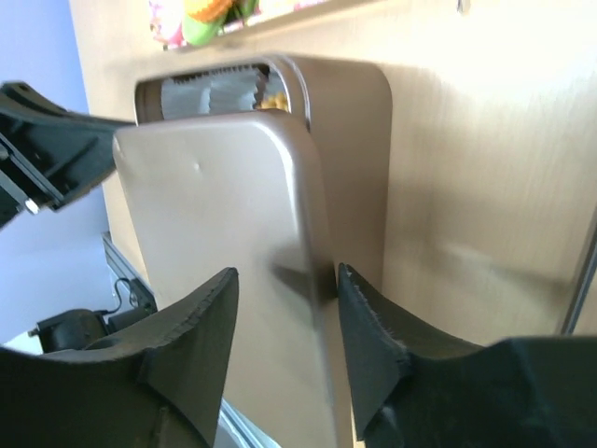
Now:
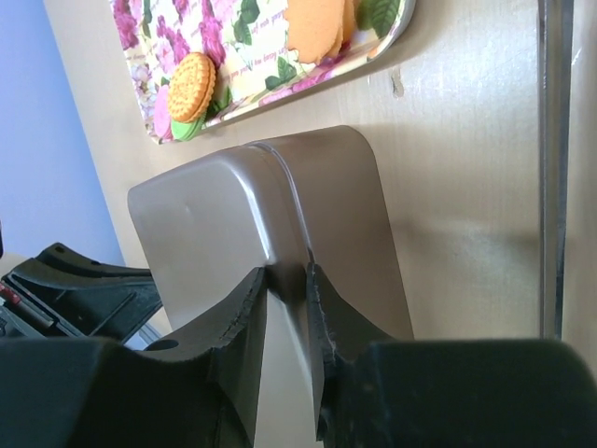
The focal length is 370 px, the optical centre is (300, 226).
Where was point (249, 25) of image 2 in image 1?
out of view
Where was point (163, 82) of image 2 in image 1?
out of view
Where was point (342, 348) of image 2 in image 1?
on the gripper
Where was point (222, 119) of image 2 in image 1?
[245, 23]
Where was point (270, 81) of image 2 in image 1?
out of view
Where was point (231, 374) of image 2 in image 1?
on the gripper
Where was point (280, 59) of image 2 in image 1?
out of view
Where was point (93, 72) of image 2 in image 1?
out of view
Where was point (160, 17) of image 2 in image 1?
out of view
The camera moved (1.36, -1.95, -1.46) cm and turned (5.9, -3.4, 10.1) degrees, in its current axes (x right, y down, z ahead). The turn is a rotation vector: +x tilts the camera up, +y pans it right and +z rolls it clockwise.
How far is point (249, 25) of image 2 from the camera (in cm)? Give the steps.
Same point in image 1: out of view, so can't triangulate
Depth by eye ≈ 21.2 cm
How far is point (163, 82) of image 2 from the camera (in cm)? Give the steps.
Same point in image 1: out of view, so can't triangulate
Depth by eye ≈ 32.6 cm
